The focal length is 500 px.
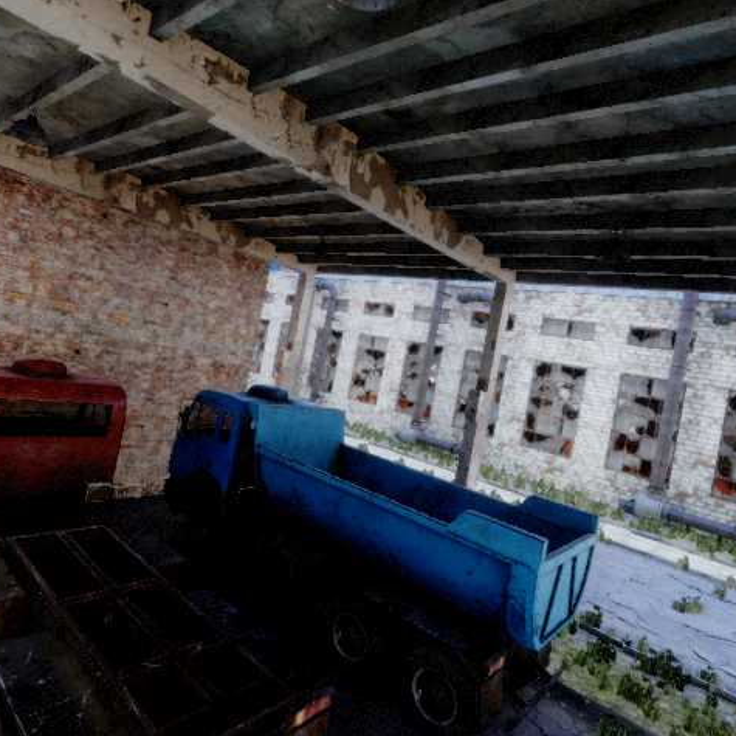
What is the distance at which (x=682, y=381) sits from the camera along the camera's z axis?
2506 centimetres

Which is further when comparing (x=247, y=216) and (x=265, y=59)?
(x=247, y=216)

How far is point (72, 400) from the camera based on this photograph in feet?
27.6

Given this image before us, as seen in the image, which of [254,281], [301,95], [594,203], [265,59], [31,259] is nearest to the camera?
[265,59]

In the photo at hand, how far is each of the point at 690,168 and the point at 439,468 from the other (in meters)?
22.4

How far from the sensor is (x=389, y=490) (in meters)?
11.1

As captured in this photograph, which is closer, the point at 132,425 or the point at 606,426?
the point at 132,425

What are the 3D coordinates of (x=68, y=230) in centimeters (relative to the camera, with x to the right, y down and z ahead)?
(-724, -334, 1122)

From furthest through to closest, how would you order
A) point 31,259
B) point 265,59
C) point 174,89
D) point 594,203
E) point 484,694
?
point 31,259
point 594,203
point 484,694
point 265,59
point 174,89

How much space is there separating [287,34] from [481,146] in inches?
130

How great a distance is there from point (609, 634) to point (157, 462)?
12.1 metres

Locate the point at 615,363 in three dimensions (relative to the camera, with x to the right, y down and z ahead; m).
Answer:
(13.08, -0.34, 27.74)

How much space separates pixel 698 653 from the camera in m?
12.1

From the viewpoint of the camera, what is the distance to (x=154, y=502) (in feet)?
45.1

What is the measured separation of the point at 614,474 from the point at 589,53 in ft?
87.4

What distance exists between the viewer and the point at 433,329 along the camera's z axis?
33109 millimetres

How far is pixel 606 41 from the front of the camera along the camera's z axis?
430cm

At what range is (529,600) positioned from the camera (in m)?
6.70

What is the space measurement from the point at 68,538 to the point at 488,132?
322 inches

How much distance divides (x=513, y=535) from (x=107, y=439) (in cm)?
719

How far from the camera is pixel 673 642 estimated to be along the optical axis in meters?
12.5

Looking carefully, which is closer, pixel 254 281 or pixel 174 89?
pixel 174 89

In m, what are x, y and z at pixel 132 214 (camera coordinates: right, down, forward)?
(-6.22, -4.05, 12.35)
